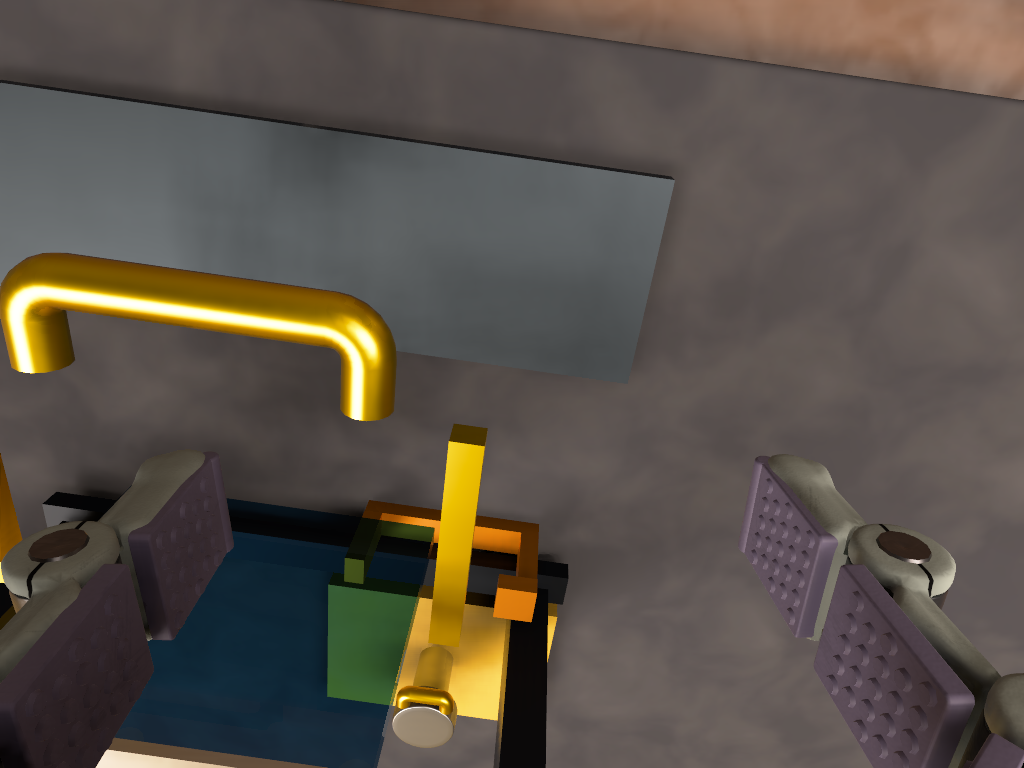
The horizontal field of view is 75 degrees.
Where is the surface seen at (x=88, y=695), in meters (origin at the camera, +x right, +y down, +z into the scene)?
(-0.057, 0.042, 0.090)

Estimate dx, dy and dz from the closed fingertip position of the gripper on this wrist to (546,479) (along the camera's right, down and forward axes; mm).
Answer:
(24, 30, 236)

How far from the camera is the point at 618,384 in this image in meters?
0.346

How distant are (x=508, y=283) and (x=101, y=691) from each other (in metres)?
0.246

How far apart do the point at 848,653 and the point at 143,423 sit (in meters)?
0.376

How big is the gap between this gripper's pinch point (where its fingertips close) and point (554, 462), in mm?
234

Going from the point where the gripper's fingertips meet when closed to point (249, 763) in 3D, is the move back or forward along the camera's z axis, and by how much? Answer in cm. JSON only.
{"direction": "forward", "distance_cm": 7.4}

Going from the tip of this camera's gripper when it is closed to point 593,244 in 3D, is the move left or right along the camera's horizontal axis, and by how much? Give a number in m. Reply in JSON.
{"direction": "right", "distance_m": 0.042}

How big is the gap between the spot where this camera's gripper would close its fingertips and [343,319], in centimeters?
9.1

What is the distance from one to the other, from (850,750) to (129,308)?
20.18 inches

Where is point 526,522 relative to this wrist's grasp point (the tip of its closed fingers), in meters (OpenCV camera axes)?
(0.013, 0.057, 0.250)

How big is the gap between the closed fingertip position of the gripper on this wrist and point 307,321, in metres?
0.096

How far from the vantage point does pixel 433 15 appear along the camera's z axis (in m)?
0.278

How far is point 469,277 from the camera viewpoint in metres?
0.315

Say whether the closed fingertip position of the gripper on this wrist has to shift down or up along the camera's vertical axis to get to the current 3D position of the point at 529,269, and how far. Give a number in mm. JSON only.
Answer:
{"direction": "up", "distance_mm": 77}

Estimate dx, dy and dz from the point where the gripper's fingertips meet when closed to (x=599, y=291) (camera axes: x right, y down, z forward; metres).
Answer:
(0.046, -0.067, 0.176)

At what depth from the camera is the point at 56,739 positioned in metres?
0.084

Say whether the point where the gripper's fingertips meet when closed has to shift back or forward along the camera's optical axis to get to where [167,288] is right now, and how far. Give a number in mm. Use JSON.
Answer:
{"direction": "forward", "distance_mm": 64}

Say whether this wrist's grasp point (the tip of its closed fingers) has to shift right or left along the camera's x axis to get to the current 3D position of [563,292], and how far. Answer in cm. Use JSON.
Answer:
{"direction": "right", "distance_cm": 2.9}

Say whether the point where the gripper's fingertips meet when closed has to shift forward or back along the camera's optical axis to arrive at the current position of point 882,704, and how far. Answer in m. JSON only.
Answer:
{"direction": "back", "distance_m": 0.044}
